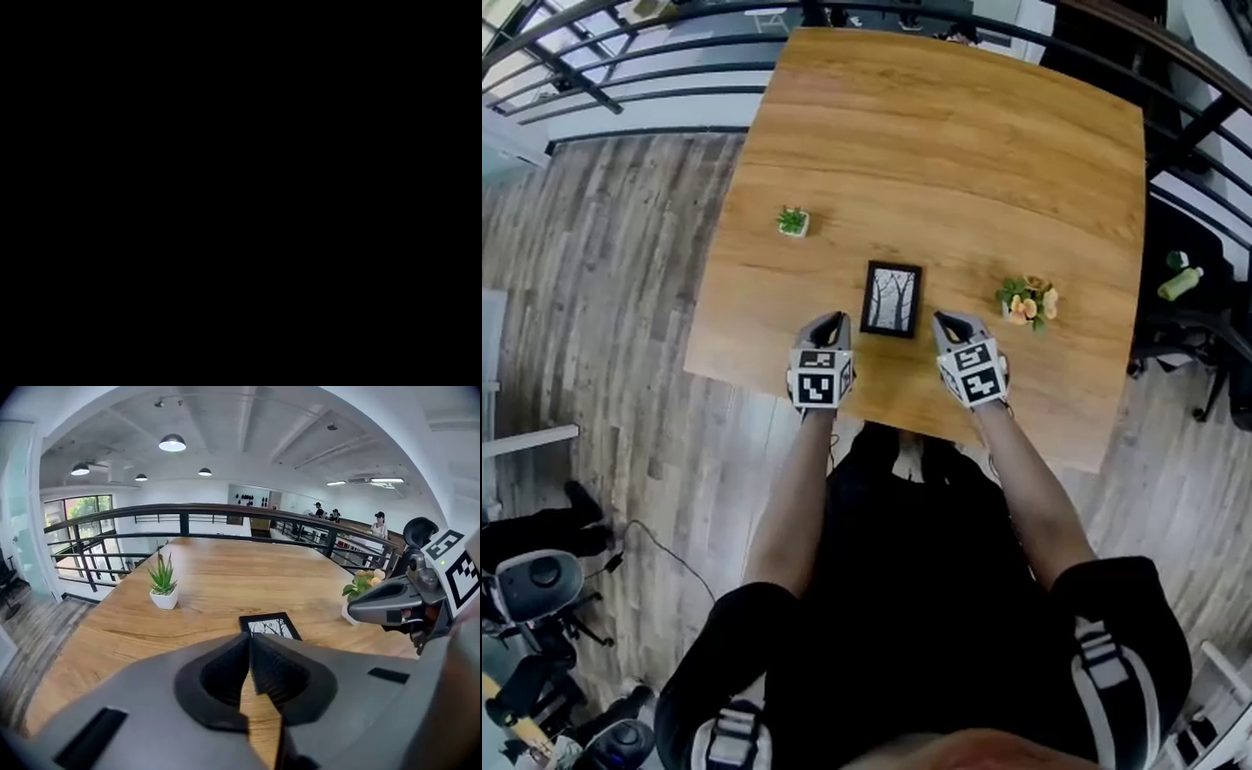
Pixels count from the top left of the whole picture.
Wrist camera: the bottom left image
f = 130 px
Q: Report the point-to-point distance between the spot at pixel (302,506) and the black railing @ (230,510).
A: 574.4 centimetres.
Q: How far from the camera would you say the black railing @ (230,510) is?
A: 83.8 centimetres.
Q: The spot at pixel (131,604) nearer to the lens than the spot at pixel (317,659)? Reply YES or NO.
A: NO.
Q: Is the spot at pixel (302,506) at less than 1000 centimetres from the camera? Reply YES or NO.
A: YES.
